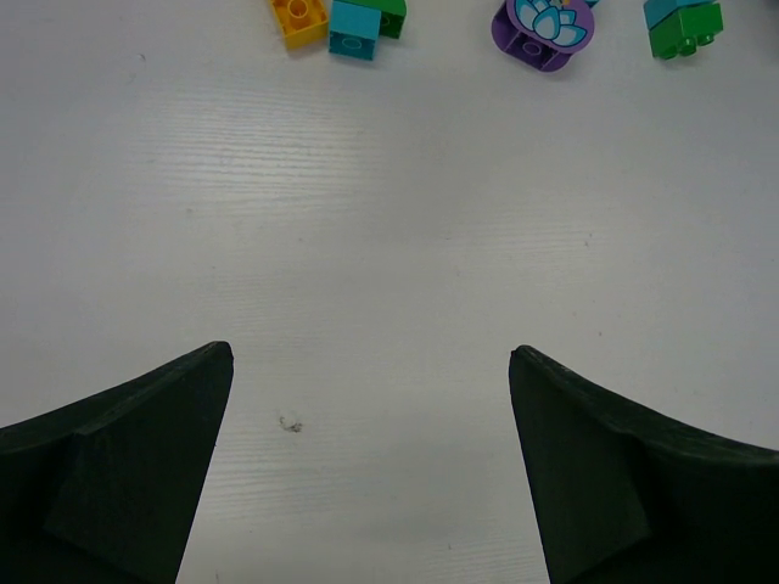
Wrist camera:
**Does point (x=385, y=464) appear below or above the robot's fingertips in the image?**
Below.

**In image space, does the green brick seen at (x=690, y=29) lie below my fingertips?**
No.

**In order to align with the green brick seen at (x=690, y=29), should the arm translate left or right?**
Right.

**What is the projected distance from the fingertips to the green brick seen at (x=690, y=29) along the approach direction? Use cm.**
Approximately 26.7 cm.

